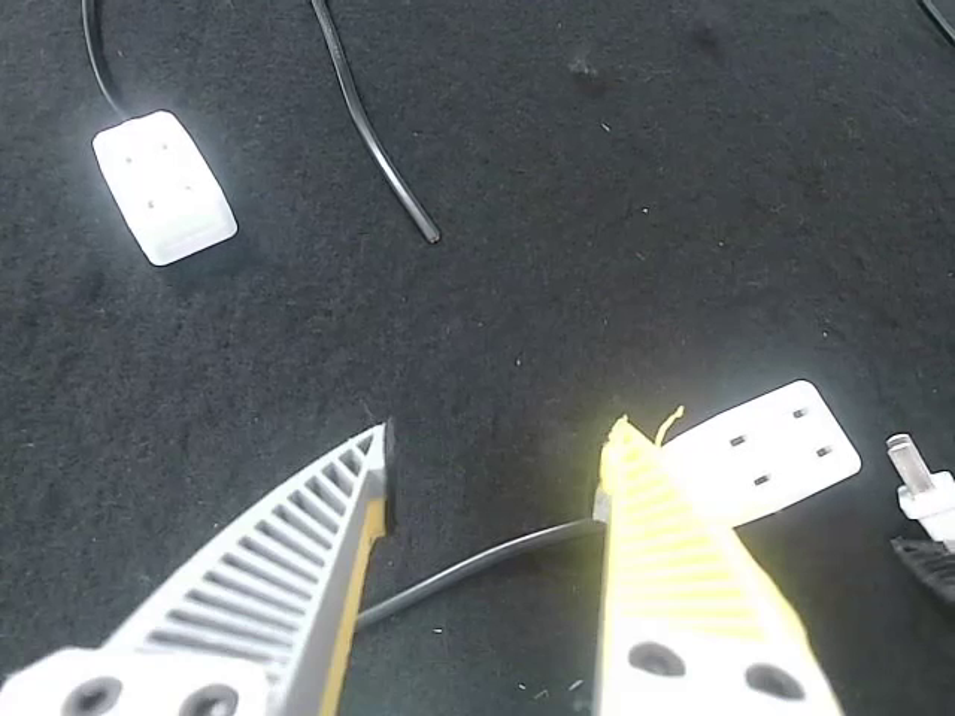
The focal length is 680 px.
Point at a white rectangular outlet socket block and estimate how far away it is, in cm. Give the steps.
Position in the image: (167, 193)
Edge pixels: (130, 119), (196, 251)
Apparent size = √((196 - 130)² + (251 - 119)²) = 148 px
Actual size ≈ 4.9 cm
Depth = focal length · actual size / apparent size = 680 · 4.9 / 148 = 22.5 cm
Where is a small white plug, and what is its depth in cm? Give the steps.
Position in the image: (927, 495)
Edge pixels: (916, 448), (937, 540)
Apparent size = √((937 - 916)² + (540 - 448)²) = 94 px
Actual size ≈ 2.5 cm
Depth = focal length · actual size / apparent size = 680 · 2.5 / 94 = 18.1 cm
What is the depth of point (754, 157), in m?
0.26
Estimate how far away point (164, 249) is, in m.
0.21
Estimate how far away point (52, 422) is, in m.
0.20
